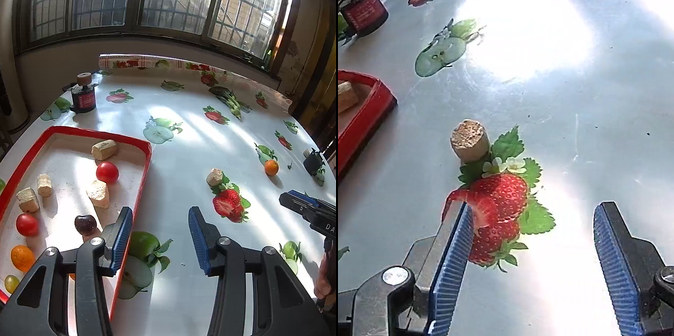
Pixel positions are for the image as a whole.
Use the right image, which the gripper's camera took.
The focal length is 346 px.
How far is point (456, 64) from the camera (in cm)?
31.8
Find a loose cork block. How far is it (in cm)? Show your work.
Location: (470, 139)
Endpoints: (459, 123), (481, 159)
Span in the image = sqrt((481 - 459)^2 + (159 - 123)^2) = 42 px
Real span: about 2.9 cm
Distance = focal length * real span / span in the image = 346 * 2.9 / 42 = 23.9 cm
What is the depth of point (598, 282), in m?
0.160
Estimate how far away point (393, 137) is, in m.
0.281
